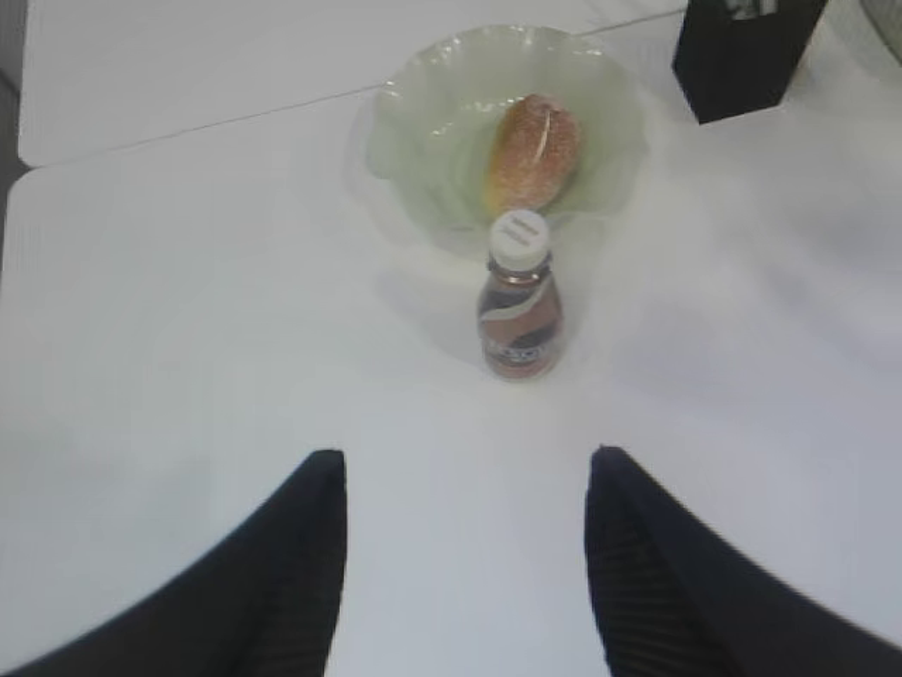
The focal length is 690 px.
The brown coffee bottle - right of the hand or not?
Yes.
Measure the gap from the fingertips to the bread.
The fingertips are 438 millimetres from the bread.
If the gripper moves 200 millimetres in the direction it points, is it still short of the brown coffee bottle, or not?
Yes.
